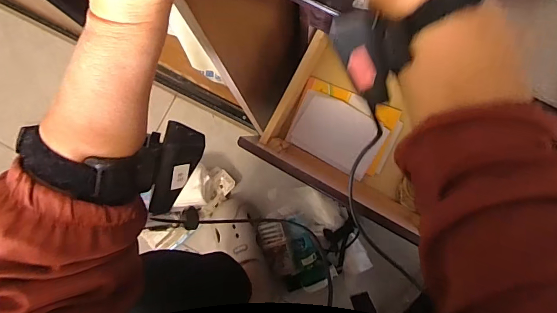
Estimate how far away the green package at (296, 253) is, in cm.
78.2
